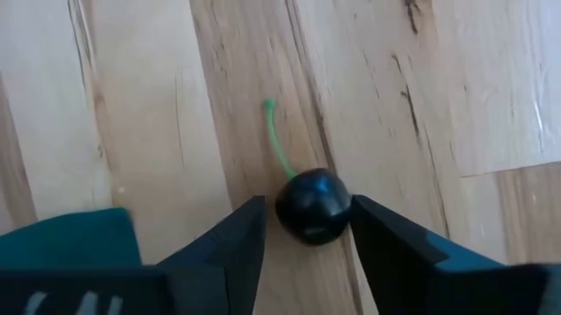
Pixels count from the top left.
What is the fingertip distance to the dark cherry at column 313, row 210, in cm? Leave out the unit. 1.7
